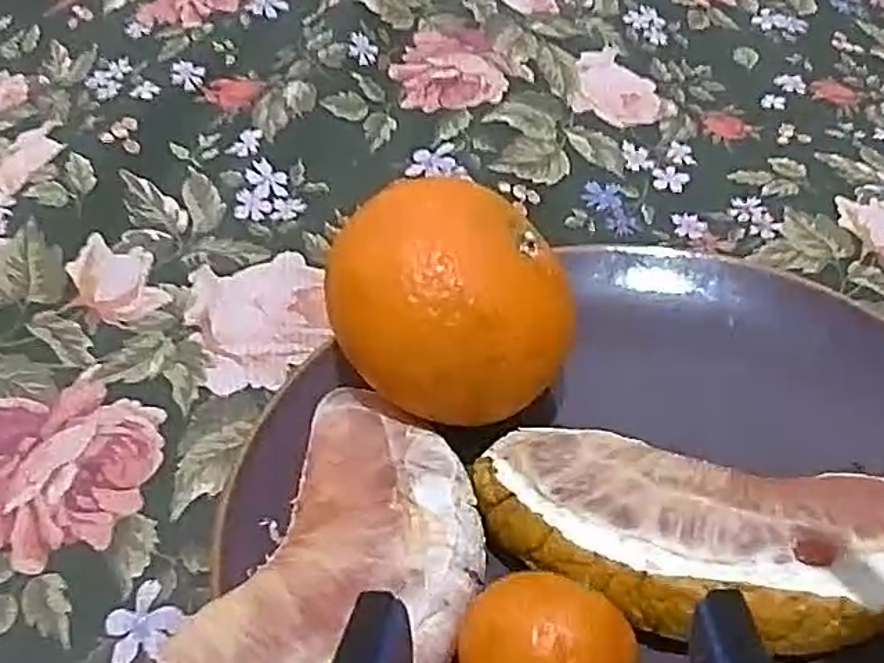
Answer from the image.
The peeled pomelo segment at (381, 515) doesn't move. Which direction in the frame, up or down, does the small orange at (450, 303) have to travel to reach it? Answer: down
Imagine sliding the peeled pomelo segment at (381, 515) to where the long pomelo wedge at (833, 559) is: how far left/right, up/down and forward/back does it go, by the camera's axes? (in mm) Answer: 93 to the right / 9 down / 6 back
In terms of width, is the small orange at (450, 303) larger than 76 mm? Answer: No
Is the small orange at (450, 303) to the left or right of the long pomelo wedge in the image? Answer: left
